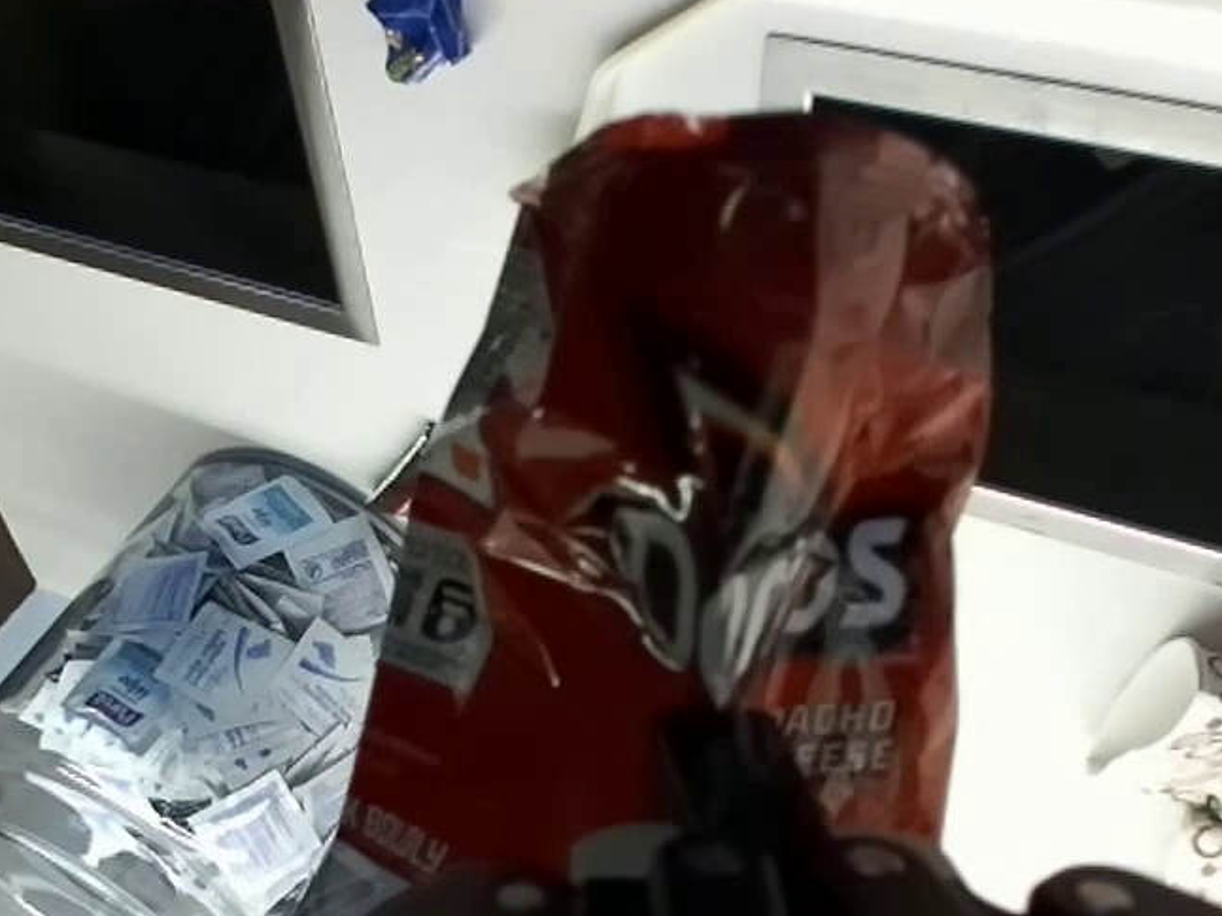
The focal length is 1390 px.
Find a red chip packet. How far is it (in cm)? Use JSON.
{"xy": [701, 463], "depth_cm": 15.4}
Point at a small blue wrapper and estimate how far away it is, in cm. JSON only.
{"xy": [424, 42], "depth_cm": 50.8}
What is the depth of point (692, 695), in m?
0.158
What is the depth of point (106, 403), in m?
0.836
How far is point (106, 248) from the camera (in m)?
0.717
